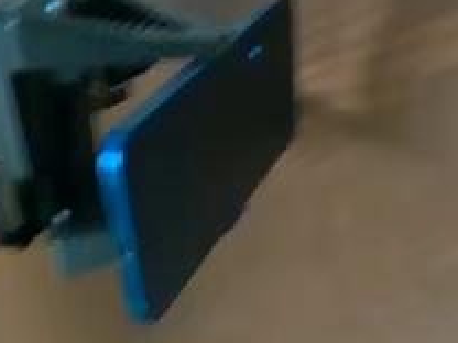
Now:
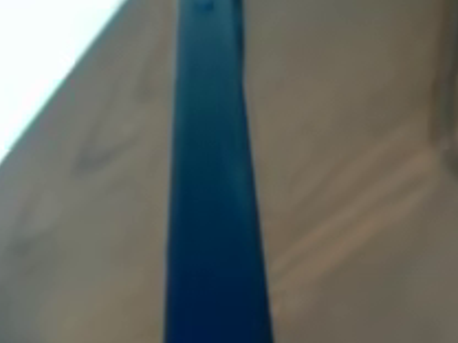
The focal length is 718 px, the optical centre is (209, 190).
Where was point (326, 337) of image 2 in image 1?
[408, 142]
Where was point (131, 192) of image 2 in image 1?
out of view
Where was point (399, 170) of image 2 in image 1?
out of view
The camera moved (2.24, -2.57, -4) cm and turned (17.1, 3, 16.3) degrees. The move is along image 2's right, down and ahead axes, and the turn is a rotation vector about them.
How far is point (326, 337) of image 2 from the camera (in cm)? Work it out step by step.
In image 1: (408, 142)
Lens distortion: small
Without the rotation = (408, 142) rotated by (-17.1, -3, -16.3) degrees = (380, 306)
Parallax in x = 380 − 326 = 54 px
Pixels from centre = 380 − 209 = 171 px
Depth = (focal length × move right − pixels from centre × move ahead) / parallax = (718 × 2.24 − 171 × (-4)) / 54 = (1608.32 − (-684)) / 54 = 2292.32 / 54 = 42.5 cm
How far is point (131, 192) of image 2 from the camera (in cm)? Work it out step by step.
In image 1: out of view, so can't triangulate
Depth ≈ 59.0 cm
